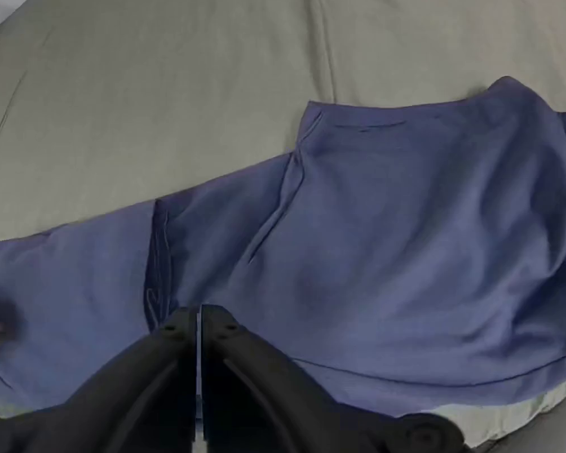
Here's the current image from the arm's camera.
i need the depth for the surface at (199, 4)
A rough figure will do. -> about 0.30m
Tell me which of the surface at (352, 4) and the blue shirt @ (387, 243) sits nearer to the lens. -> the blue shirt @ (387, 243)
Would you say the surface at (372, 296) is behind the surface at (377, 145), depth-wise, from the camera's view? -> nope
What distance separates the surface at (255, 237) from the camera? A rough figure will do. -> about 0.20m
